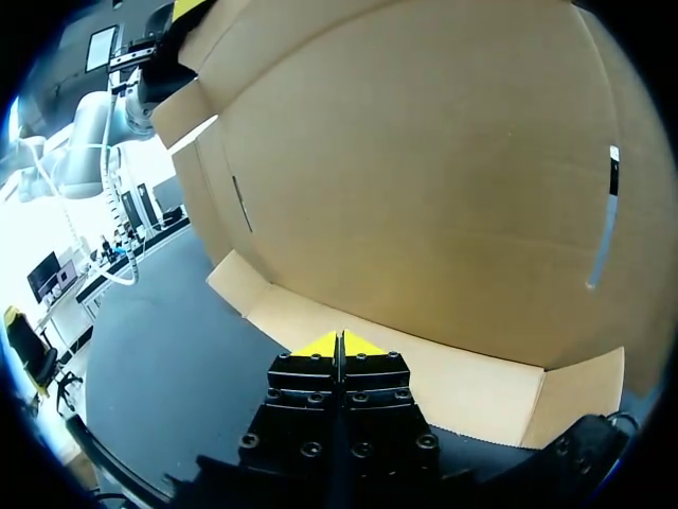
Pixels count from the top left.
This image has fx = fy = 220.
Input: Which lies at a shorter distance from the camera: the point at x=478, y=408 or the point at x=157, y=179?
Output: point at x=478, y=408
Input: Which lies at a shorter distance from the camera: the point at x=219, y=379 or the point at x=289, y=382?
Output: point at x=289, y=382
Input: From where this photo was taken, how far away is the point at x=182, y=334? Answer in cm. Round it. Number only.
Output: 15
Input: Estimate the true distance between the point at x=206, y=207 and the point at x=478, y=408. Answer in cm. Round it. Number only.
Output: 23
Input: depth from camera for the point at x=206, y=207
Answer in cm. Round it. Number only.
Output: 17
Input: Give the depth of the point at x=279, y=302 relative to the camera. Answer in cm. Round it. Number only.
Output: 16
